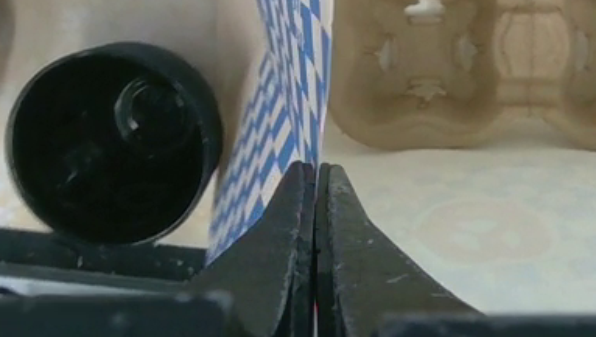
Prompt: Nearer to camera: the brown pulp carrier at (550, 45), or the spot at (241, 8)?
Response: the brown pulp carrier at (550, 45)

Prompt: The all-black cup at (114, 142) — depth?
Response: 14.7 in

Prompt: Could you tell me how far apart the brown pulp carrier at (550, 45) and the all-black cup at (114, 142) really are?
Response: 9.4 in

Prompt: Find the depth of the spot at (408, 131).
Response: 14.0 in

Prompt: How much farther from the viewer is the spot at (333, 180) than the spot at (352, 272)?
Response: 1.8 in

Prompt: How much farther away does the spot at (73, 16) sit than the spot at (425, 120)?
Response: 2.1 in

